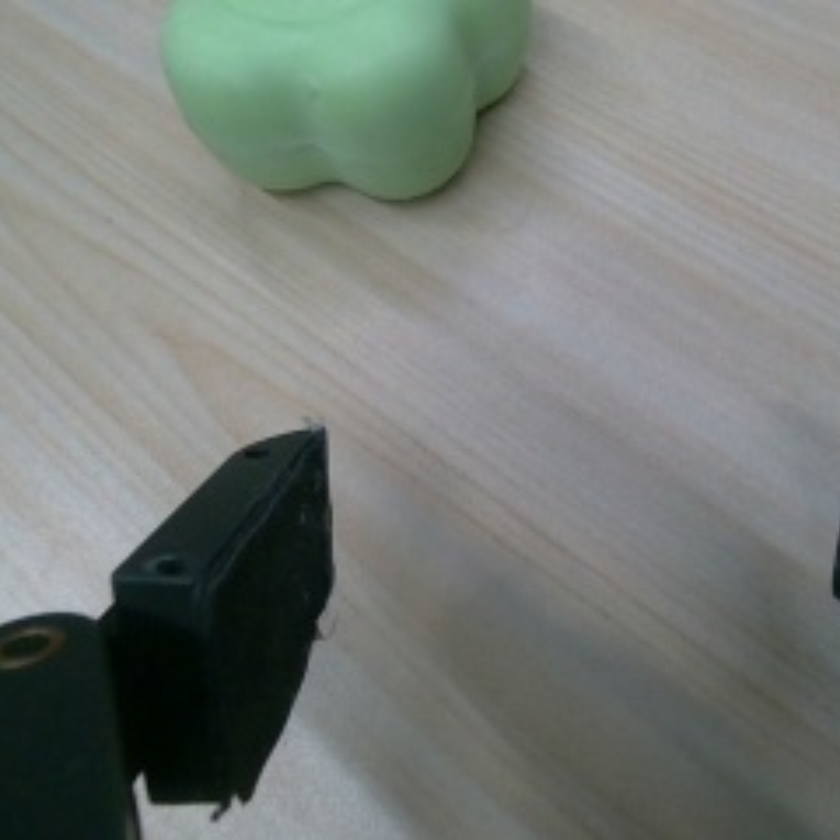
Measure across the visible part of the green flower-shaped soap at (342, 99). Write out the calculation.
Actual size ≈ 5.8 cm
Edge pixels: (176, 99), (498, 99)
Size in the image = 498 - 176 = 322 px
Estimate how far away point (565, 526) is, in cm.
12.5
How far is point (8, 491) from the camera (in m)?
0.14
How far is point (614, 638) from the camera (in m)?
0.12
